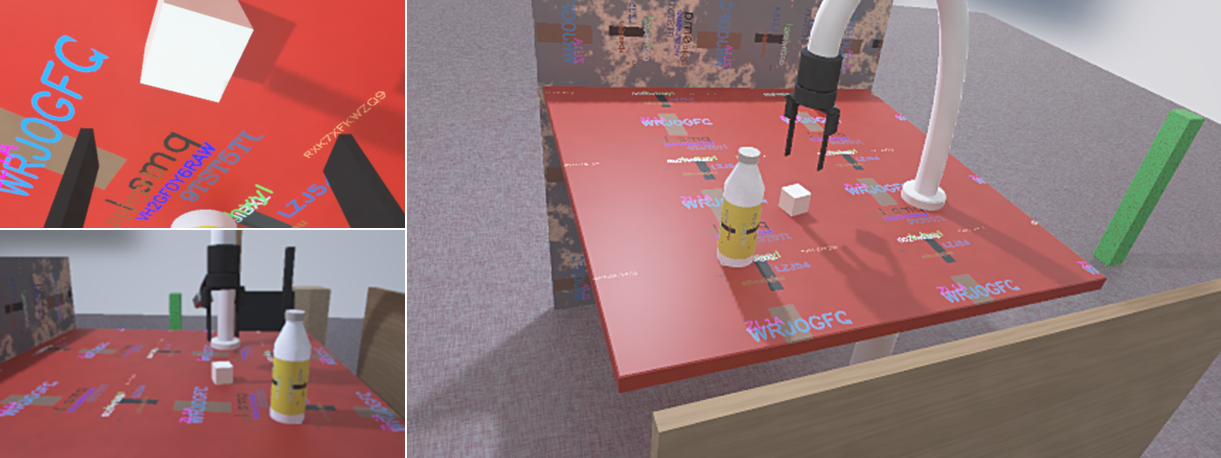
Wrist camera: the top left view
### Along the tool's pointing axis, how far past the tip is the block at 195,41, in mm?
58mm.

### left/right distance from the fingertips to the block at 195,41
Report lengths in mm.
3mm left.

